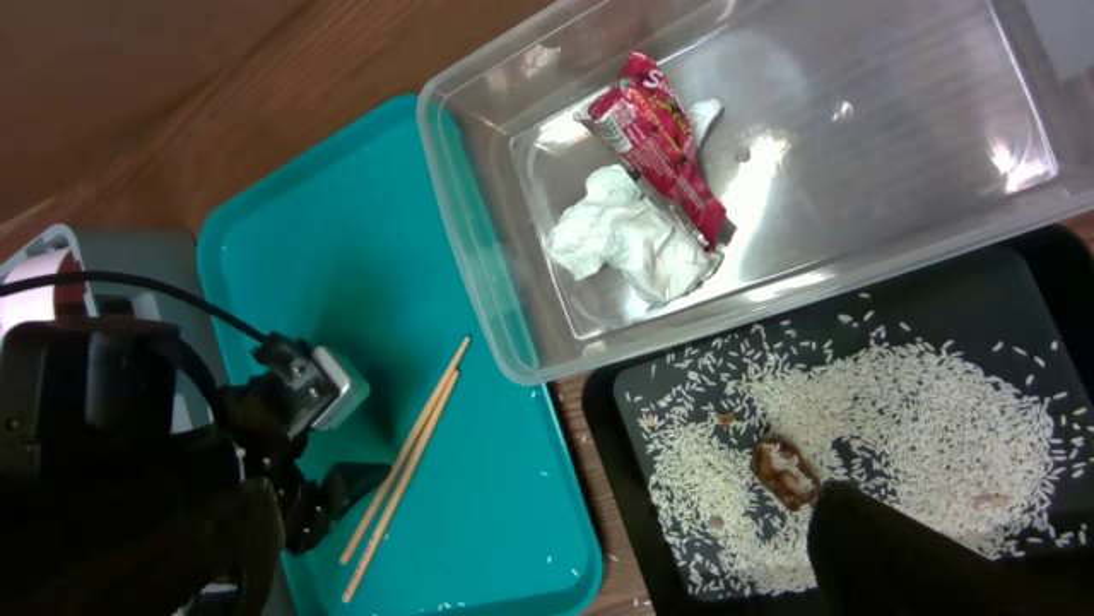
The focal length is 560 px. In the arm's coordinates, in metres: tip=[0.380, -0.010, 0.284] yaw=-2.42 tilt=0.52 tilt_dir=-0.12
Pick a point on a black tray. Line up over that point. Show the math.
Black tray: pixel (1038, 281)
Spot straight below the gripper: (702, 339)
Offset right in the image ≈ 0.174 m
Offset up in the image ≈ 0.039 m
Image right, in the arm's axes = (cos(yaw), sin(yaw)) = (cos(-2.42), sin(-2.42)) = (-0.751, -0.661)
Image up, in the arm's axes = (-sin(yaw), cos(yaw)) = (0.661, -0.751)
Move = offset right × image right + offset up × image up = 0.174 × (-0.751, -0.661) + 0.039 × (0.661, -0.751) = (-0.105, -0.144) m
New position = tip + move = (0.380, -0.010) + (-0.105, -0.144) = (0.275, -0.154) m
Length of the move = √((-0.105)² + (-0.144)²) = 0.178 m
Already lined up (within 0.02 m)? 0.178 ≥ 0.02, so no
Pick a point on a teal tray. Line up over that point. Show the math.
Teal tray: pixel (325, 254)
Spot straight below the gripper: (702, 339)
Offset right in the image ≈ -0.318 m
Offset up in the image ≈ 0.060 m
Image right, in the arm's axes = (cos(yaw), sin(yaw)) = (cos(-2.42), sin(-2.42)) = (-0.751, -0.661)
Image up, in the arm's axes = (-sin(yaw), cos(yaw)) = (0.661, -0.751)
Move = offset right × image right + offset up × image up = -0.318 × (-0.751, -0.661) + 0.060 × (0.661, -0.751) = (0.278, 0.165) m
New position = tip + move = (0.380, -0.010) + (0.278, 0.165) = (0.658, 0.155) m
Length of the move = √(0.278² + 0.165²) = 0.323 m
Already lined up (within 0.02 m)? 0.323 ≥ 0.02, so no
